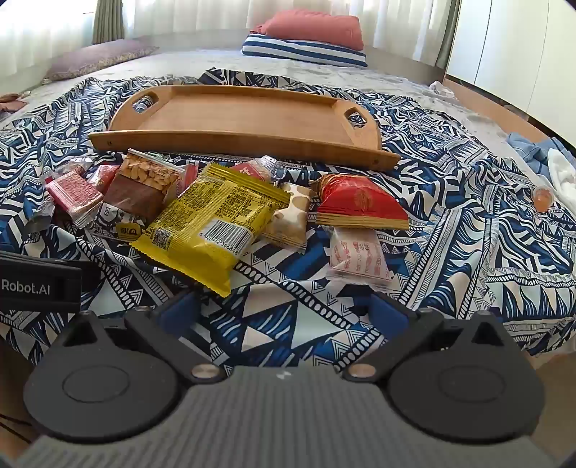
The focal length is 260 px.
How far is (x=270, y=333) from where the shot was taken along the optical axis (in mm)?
130

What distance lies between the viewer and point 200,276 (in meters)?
0.14

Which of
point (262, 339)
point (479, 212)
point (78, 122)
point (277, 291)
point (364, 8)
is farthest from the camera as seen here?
point (364, 8)

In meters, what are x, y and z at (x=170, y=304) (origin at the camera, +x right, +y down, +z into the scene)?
(-0.045, 0.030, 0.097)

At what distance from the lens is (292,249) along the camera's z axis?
17.9cm

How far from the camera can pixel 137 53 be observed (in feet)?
3.82

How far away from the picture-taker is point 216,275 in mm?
145

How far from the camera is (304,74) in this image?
2.600 feet

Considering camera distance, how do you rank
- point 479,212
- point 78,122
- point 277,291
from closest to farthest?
point 277,291 < point 479,212 < point 78,122

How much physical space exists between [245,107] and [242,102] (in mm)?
31

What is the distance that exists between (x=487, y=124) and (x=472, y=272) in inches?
38.15

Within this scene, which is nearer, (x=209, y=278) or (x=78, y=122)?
(x=209, y=278)

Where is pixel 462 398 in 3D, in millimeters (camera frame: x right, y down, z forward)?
(38, 36, 39)

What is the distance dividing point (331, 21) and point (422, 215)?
4.537ft

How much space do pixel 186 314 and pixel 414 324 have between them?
3.55 inches

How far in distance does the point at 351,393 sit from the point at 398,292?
4.95 inches

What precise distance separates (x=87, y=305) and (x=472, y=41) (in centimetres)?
174.1

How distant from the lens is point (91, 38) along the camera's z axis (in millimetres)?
1038

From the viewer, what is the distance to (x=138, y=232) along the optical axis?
0.538ft

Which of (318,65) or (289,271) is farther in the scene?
(318,65)

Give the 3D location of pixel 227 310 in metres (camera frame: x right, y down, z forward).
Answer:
(-0.031, 0.044, 0.138)

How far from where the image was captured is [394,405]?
43 millimetres
